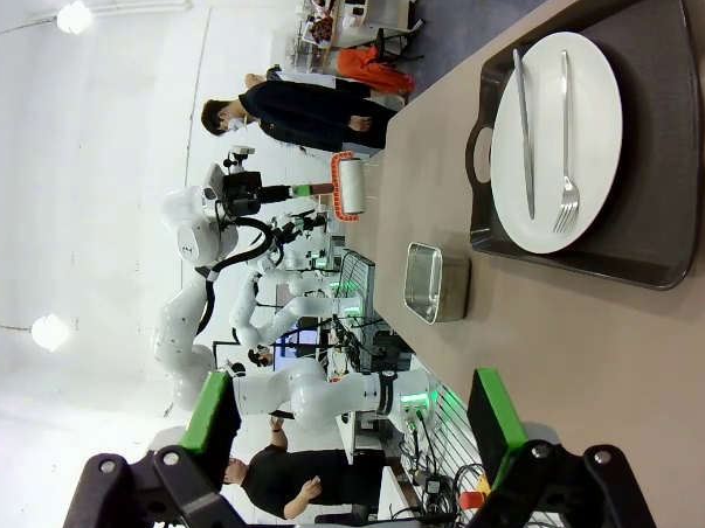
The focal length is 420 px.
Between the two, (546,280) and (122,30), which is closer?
(546,280)

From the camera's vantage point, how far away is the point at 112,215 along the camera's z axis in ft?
13.110

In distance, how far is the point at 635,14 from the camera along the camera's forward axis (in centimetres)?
29.6

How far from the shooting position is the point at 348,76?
148.70 inches

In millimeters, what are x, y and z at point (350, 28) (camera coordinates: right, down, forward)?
(-32, -2256, 3635)

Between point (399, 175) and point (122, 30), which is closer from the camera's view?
point (399, 175)

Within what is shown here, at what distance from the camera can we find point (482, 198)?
60.4 cm

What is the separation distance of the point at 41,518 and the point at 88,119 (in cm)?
391.3

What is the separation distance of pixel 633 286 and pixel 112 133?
4767mm

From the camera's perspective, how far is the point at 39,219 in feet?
12.355

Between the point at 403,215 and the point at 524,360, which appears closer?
the point at 524,360

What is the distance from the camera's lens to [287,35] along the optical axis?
164.68 inches

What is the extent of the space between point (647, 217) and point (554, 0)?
1.064ft

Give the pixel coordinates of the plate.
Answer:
[559, 120]

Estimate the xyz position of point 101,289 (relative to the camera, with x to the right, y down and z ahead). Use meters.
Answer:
(-2.734, 0.265, 4.050)

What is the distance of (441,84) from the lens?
848mm

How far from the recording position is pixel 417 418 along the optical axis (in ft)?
3.713

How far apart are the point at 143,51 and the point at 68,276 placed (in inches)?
101.80
